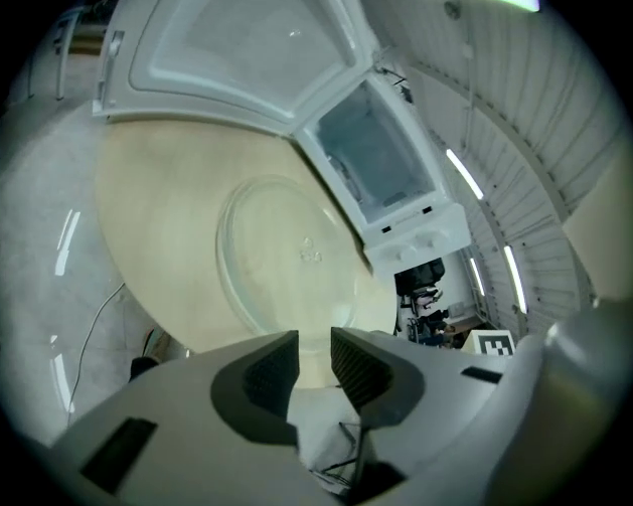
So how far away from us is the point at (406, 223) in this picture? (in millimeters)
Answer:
315 millimeters from the camera.
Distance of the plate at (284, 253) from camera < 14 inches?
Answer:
yes
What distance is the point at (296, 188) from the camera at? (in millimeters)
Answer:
The camera is 268 millimeters from the point at (296, 188).
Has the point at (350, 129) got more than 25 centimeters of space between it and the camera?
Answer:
yes
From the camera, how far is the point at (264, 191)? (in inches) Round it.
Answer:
Roughly 8 inches from the viewpoint.
